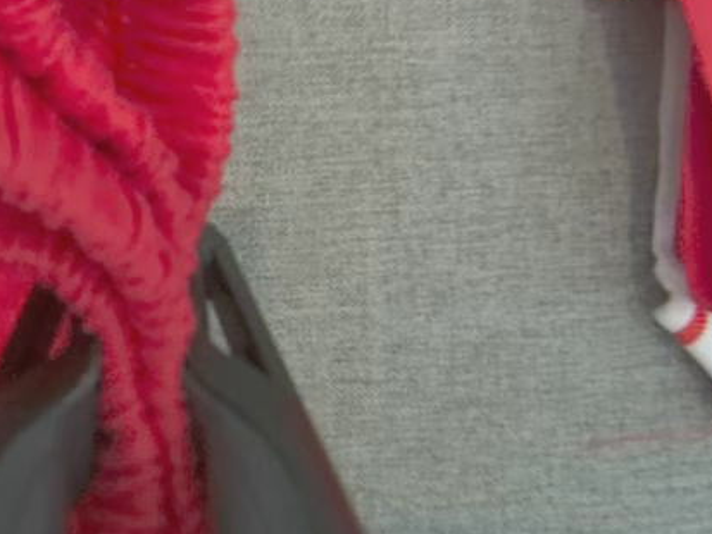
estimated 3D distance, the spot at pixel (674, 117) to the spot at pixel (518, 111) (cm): 2.7
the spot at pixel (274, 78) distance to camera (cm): 15.7
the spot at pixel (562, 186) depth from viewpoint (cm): 17.7
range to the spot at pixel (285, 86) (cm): 15.8
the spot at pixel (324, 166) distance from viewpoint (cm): 16.1
